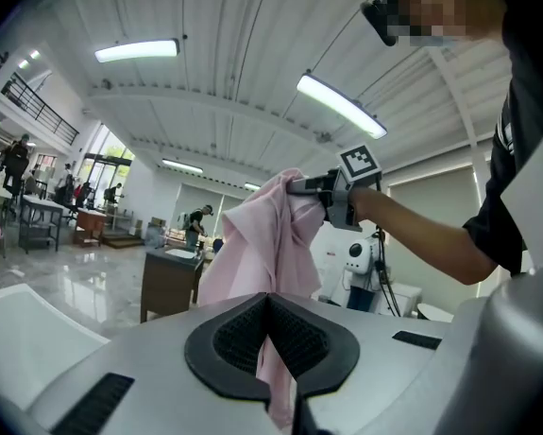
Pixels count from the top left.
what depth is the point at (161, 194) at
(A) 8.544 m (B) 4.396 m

(B) 4.396 m

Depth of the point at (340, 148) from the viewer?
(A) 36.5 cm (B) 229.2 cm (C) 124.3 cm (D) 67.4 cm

(B) 229.2 cm

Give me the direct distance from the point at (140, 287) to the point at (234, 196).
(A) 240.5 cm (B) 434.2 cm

(B) 434.2 cm

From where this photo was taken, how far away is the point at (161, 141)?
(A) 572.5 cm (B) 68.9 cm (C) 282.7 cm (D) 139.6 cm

(C) 282.7 cm

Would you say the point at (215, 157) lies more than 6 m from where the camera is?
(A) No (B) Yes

(A) No

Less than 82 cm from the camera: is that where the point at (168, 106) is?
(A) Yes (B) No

(B) No

